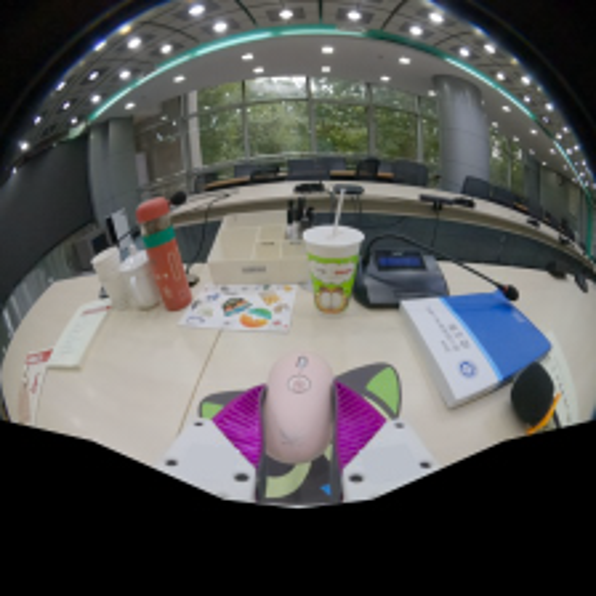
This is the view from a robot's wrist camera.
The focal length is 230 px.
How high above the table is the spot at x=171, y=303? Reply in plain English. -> Its height is 1.9 centimetres.
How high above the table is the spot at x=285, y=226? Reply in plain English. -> Its height is 9.1 centimetres.
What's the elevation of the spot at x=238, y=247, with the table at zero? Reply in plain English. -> It's 6.1 centimetres up.
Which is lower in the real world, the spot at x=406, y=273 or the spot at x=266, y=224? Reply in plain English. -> It's the spot at x=406, y=273.
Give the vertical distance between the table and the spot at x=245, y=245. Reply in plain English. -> Its height is 6.4 centimetres.
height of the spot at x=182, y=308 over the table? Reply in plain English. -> It's 0.0 centimetres up.
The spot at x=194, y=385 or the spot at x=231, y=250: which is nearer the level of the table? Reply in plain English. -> It's the spot at x=194, y=385.
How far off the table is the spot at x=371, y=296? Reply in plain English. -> Its height is 2.0 centimetres.
